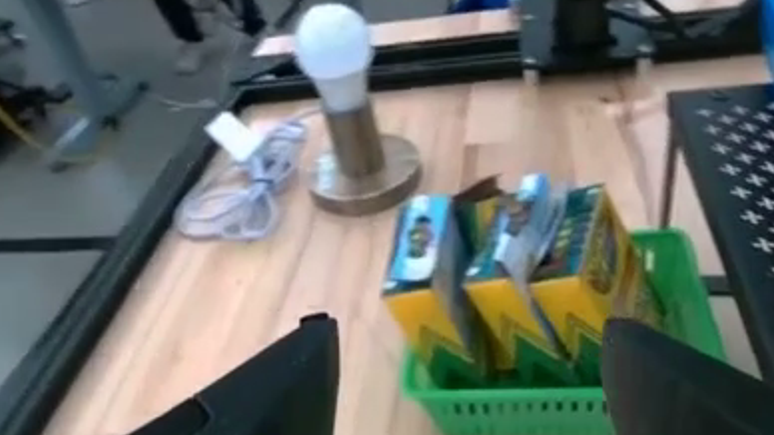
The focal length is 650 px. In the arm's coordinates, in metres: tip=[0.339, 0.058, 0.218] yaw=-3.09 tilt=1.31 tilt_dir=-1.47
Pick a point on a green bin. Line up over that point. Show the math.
Green bin: at (541, 398)
Where the gripper would land: below the picture
Offset right in the picture ≈ 0.015 m
Offset up in the picture ≈ 0.126 m
Picture right, in the arm's axes = (cos(yaw), sin(yaw)) = (cos(-3.09), sin(-3.09)) = (-0.999, -0.052)
Picture up, in the arm's axes = (-sin(yaw), cos(yaw)) = (0.052, -0.999)
Move = offset right * picture right + offset up * picture up = 0.015 * (-0.999, -0.052) + 0.126 * (0.052, -0.999) = (-0.008, -0.127) m
Target = tip + move = (0.339, 0.058) + (-0.008, -0.127) = (0.331, -0.069) m
Distance to move = sqrt((-0.008)^2 + (-0.127)^2) = 0.127 m
Already lined up (within 0.02 m)? 0.127 >= 0.02, so no
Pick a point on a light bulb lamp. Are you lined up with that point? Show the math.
Light bulb lamp: at (338, 112)
Where the gripper would land: below the picture
Offset right in the picture ≈ -0.096 m
Offset up in the picture ≈ 0.387 m
Picture right, in the arm's axes = (cos(yaw), sin(yaw)) = (cos(-3.09), sin(-3.09)) = (-0.999, -0.052)
Picture up, in the arm's axes = (-sin(yaw), cos(yaw)) = (0.052, -0.999)
Move = offset right * picture right + offset up * picture up = -0.096 * (-0.999, -0.052) + 0.387 * (0.052, -0.999) = (0.116, -0.382) m
Target = tip + move = (0.339, 0.058) + (0.116, -0.382) = (0.455, -0.324) m
Distance to move = sqrt(0.116^2 + (-0.382)^2) = 0.399 m
Lined up (within 0.02 m)? 0.399 >= 0.02, so no
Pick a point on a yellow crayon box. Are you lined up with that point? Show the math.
Yellow crayon box: at (559, 264)
Where the gripper would land: below the picture
Offset right in the picture ≈ 0.033 m
Offset up in the picture ≈ 0.162 m
Picture right, in the arm's axes = (cos(yaw), sin(yaw)) = (cos(-3.09), sin(-3.09)) = (-0.999, -0.052)
Picture up, in the arm's axes = (-sin(yaw), cos(yaw)) = (0.052, -0.999)
Move = offset right * picture right + offset up * picture up = 0.033 * (-0.999, -0.052) + 0.162 * (0.052, -0.999) = (-0.025, -0.164) m
Target = tip + move = (0.339, 0.058) + (-0.025, -0.164) = (0.314, -0.106) m
Distance to move = sqrt((-0.025)^2 + (-0.164)^2) = 0.166 m
Lined up (within 0.02 m)? 0.166 >= 0.02, so no
